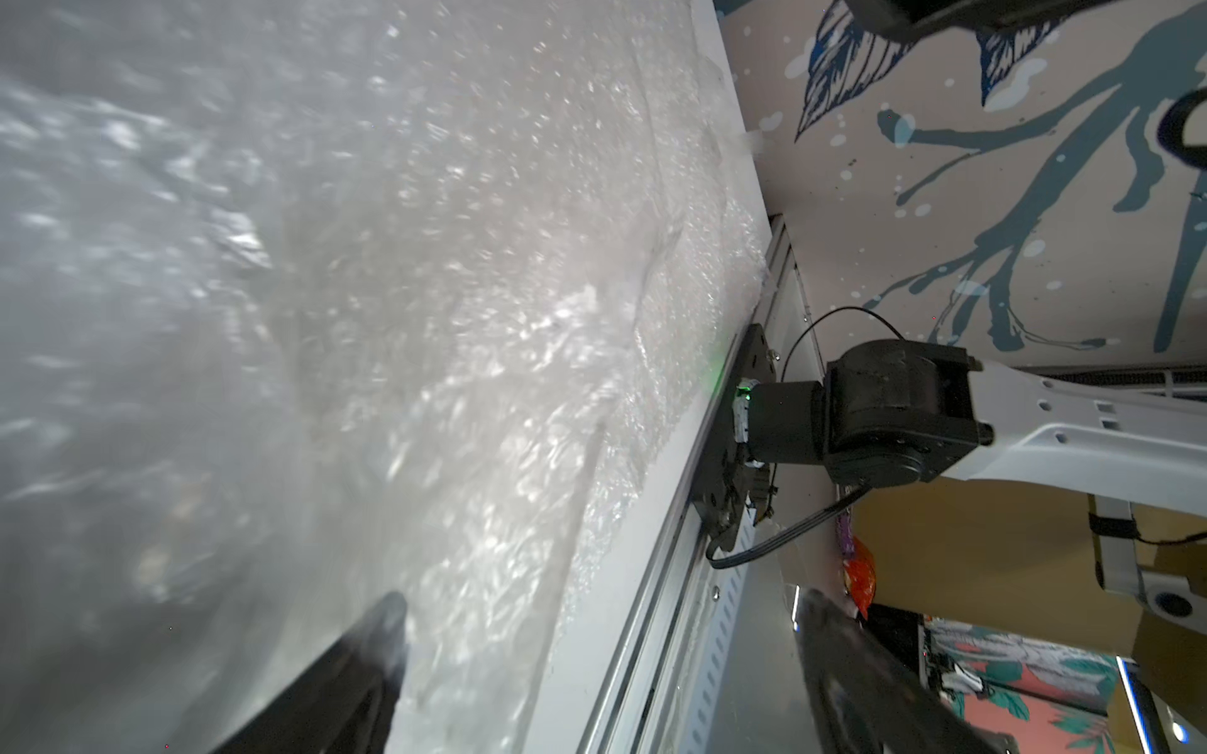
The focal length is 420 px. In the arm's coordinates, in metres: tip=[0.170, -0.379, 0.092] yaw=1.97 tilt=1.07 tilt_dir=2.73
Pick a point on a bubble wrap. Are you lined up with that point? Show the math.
Bubble wrap: at (383, 247)
Spot straight below the gripper: (425, 560)
Error right in the image ~ -0.024 m
Error up in the image ~ 0.092 m
Image right, in the arm's axes = (cos(yaw), sin(yaw)) = (cos(1.97), sin(1.97)) = (-0.389, 0.921)
Image up, in the arm's axes = (-sin(yaw), cos(yaw)) = (-0.921, -0.389)
Move = error right * image right + error up * image up = -0.024 * (-0.389, 0.921) + 0.092 * (-0.921, -0.389) = (-0.075, -0.058) m
Goal = tip + move = (0.170, -0.379) + (-0.075, -0.058) = (0.095, -0.437) m
Length of the move = sqrt((-0.075)**2 + (-0.058)**2) = 0.095 m
Lined up (within 0.02 m)? 0.095 >= 0.02, so no
